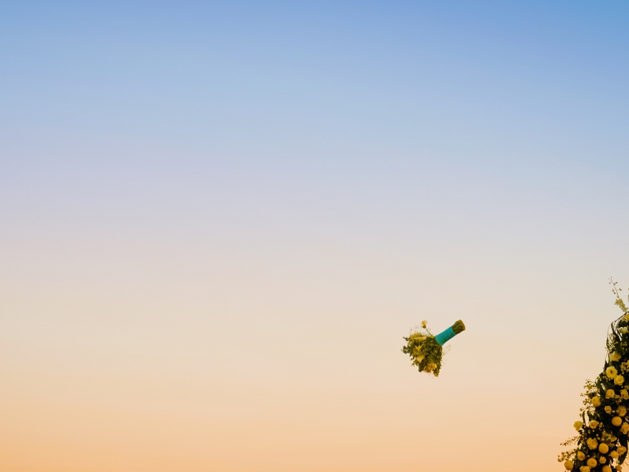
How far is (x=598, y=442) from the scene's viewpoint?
11.1 meters

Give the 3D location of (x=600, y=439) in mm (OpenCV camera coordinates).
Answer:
(3918, 2789, 11162)

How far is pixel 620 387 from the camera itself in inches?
439

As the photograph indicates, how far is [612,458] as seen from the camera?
11.1 metres

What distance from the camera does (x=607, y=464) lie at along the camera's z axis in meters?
11.1

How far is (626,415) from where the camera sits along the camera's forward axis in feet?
36.5

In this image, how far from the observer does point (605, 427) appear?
1121 centimetres

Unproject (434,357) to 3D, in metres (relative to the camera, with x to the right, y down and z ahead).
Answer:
(1.66, 1.67, 11.24)

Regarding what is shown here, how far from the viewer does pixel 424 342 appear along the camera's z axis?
11.2 metres

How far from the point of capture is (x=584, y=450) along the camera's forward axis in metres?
11.2

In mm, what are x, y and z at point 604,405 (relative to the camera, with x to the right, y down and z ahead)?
(4002, 2333, 11199)

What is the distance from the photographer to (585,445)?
1122 cm
